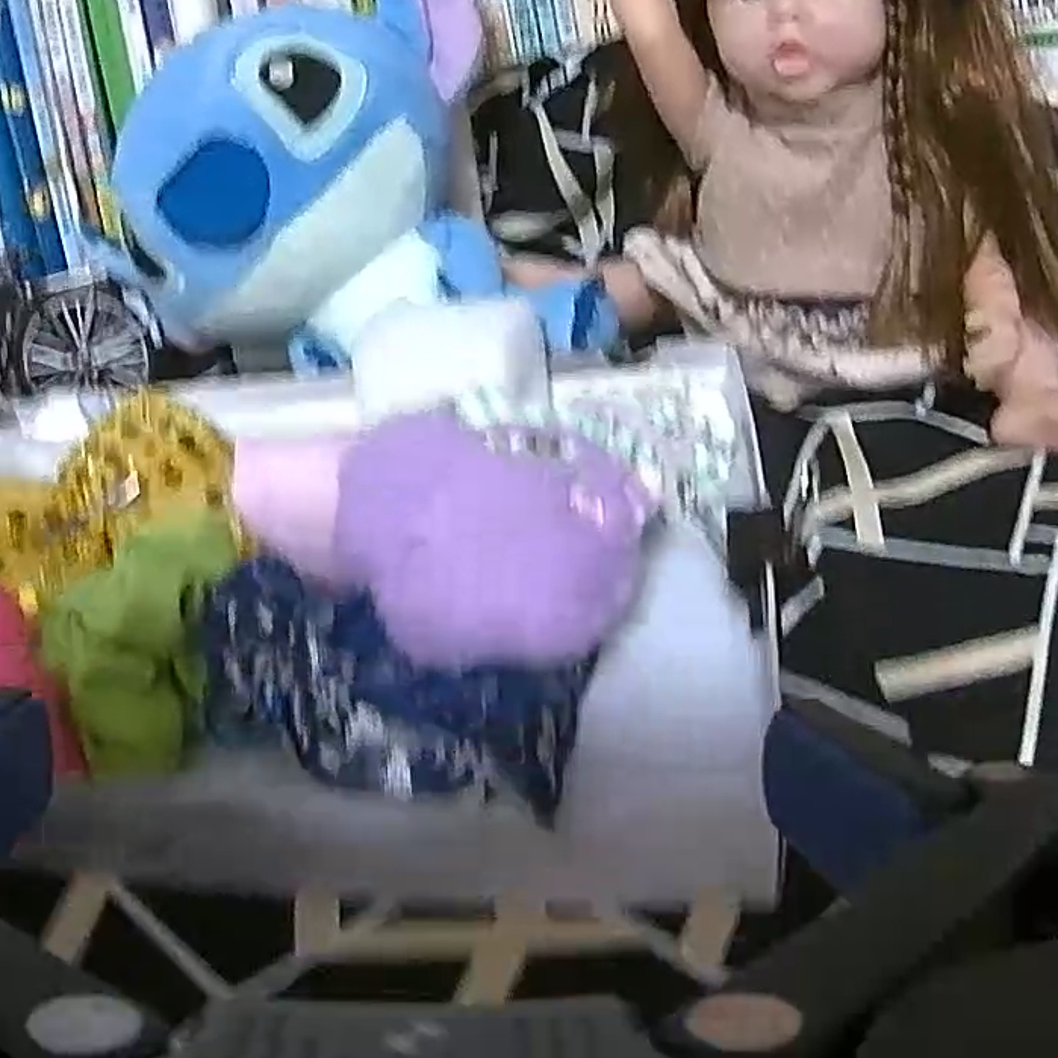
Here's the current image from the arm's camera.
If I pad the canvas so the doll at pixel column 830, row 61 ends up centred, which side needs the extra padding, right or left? right
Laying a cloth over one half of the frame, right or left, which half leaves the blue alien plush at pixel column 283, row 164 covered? left
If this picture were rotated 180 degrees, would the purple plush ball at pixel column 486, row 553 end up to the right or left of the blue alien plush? left
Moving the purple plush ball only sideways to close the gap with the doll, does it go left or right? right
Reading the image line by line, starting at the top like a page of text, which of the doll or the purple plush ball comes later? the purple plush ball
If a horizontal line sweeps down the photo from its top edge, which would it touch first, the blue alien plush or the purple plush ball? the blue alien plush
